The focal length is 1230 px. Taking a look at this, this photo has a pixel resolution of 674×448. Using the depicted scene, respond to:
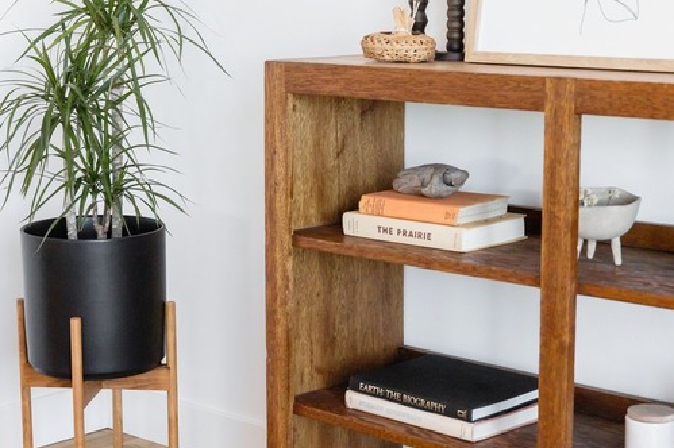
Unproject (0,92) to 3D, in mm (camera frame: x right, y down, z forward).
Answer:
(-786, -308, 2863)

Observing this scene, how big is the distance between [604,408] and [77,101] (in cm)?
117

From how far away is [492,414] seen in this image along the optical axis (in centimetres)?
207

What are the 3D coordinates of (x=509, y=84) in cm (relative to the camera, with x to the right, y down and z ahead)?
(26, -21, 186)

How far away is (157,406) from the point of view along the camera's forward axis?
120 inches

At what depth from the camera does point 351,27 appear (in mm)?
2505

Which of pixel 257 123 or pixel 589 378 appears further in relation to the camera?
pixel 257 123

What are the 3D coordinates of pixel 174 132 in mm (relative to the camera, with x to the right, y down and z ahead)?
(-388, -218, 2935)

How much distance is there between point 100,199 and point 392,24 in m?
0.85

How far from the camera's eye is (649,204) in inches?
83.6

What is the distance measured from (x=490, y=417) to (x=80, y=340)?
879 millimetres

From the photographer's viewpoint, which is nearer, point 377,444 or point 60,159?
point 377,444

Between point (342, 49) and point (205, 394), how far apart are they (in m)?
0.94

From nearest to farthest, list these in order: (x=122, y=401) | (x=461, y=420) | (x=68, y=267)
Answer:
1. (x=461, y=420)
2. (x=68, y=267)
3. (x=122, y=401)

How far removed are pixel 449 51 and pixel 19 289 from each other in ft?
4.30

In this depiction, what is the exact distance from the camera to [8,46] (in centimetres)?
288

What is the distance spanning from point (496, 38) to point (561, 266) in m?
0.48

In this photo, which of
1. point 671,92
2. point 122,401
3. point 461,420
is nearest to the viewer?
point 671,92

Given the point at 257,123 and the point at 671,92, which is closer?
the point at 671,92

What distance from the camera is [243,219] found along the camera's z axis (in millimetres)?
2797

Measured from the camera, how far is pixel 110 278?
2.47 meters

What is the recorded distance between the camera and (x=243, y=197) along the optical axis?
279 centimetres

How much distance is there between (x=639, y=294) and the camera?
5.84 ft
